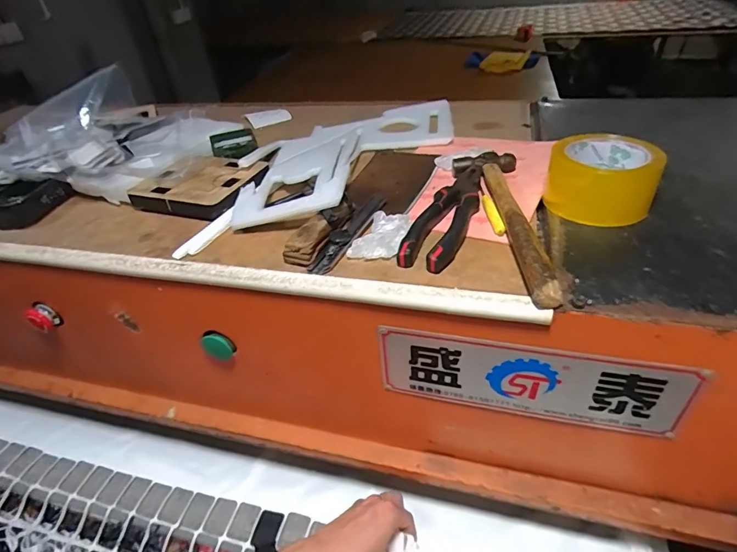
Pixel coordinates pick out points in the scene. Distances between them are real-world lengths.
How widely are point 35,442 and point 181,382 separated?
357 millimetres

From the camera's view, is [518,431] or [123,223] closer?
[518,431]

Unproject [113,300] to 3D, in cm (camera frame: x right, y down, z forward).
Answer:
(-30.2, 2.9, 51.3)

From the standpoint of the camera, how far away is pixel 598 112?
70.2 centimetres

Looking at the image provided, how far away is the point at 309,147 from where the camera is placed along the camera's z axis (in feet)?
2.17

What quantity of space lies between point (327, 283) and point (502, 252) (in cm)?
17.4

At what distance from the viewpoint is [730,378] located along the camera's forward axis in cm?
34.9

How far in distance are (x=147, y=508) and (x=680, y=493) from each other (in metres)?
0.68

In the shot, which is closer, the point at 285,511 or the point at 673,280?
the point at 673,280

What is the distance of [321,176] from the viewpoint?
524 millimetres

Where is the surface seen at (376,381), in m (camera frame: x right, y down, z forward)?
(0.009, 0.120, 0.493)

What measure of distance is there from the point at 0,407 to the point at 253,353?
623 mm

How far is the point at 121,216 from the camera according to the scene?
0.56m

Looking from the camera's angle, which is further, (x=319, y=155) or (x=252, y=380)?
(x=319, y=155)

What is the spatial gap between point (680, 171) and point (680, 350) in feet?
0.92

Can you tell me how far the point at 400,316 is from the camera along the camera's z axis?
0.40m

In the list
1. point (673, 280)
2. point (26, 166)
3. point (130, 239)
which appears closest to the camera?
point (673, 280)

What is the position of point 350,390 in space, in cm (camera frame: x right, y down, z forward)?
(-2.1, 13.8, 52.2)

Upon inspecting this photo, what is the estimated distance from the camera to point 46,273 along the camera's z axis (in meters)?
0.51

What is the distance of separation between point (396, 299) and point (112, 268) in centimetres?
31.1

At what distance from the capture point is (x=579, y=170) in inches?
17.36

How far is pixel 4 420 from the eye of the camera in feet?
2.53

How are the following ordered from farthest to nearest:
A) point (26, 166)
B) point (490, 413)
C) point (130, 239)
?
point (26, 166) → point (130, 239) → point (490, 413)
